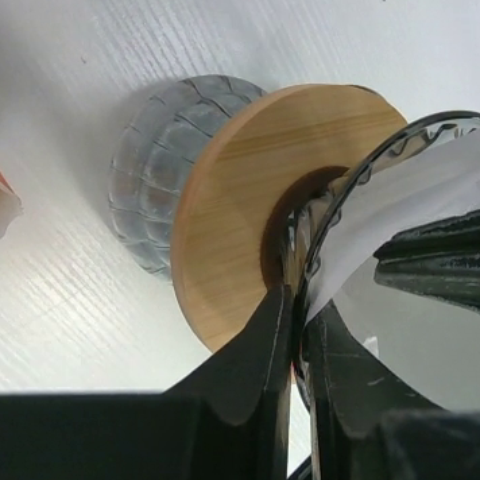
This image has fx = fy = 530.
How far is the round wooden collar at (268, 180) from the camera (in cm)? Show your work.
Actual size ≈ 9.5 cm
Edge pixels: (176, 296), (345, 85)
Apparent size = √((345 - 176)² + (296 - 85)²) = 270 px
Distance from the camera = focal length · actual size / apparent size = 530 · 9.5 / 270 = 18.6 cm
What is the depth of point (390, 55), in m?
0.34
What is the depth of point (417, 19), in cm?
34.5
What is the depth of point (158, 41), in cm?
25.7
